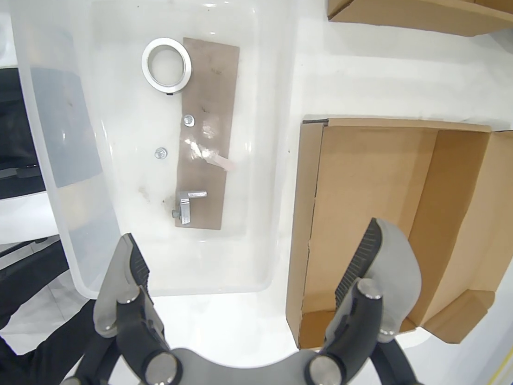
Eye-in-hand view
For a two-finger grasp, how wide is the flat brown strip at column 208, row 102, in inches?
2.3 in

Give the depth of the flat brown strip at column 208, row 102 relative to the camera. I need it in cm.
24.9 cm

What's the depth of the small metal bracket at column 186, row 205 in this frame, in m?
0.287 m

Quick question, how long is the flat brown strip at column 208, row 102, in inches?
8.5 in

